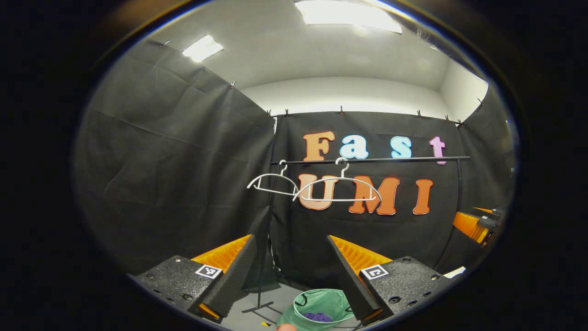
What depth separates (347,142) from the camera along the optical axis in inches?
44.65

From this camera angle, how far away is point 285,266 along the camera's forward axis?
1042 mm

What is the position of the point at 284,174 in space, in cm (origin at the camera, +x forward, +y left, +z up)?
(129.5, 7.6, -7.2)

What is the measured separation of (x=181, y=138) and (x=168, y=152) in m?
0.121

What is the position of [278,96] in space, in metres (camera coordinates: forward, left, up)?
(2.370, 0.273, 1.471)

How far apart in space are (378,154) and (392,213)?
52.0cm

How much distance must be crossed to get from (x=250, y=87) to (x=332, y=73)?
5.642 feet

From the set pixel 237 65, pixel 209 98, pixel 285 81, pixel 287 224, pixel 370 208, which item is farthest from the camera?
pixel 285 81

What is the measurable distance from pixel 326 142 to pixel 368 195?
601 millimetres

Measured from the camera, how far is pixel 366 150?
1.052 m

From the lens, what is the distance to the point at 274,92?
2424 mm

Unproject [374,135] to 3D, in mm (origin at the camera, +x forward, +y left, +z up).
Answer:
(1065, -674, 301)

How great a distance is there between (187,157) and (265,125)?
894 mm

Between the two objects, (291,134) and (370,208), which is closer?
(370,208)

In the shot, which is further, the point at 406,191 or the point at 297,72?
the point at 297,72

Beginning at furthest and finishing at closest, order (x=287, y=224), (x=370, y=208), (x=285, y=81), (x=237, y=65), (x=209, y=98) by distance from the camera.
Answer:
(x=285, y=81) → (x=237, y=65) → (x=287, y=224) → (x=370, y=208) → (x=209, y=98)

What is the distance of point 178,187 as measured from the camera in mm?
558

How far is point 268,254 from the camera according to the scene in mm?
1060

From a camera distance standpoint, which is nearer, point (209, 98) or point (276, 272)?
point (209, 98)

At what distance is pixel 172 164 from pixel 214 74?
31.25 inches

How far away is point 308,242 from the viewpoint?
105.6 centimetres

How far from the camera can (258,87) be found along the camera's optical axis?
2.595m

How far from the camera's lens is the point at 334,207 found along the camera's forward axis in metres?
1.064
